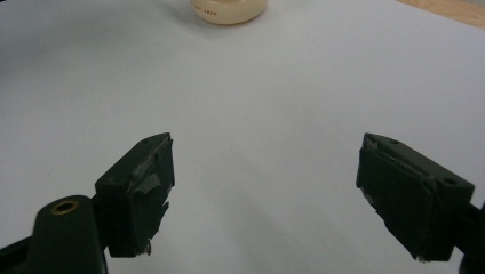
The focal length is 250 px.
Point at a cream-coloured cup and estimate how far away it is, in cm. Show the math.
Pixel: (221, 11)
Edges: (196, 11), (261, 11)
Span in pixels = 261 - 196 = 65 px
Physical span ~ 8.3 cm
Depth = focal length * physical span / span in pixels = 250 * 8.3 / 65 = 31.9 cm
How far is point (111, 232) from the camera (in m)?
0.068
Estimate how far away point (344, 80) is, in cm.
24.7
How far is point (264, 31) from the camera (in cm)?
30.7
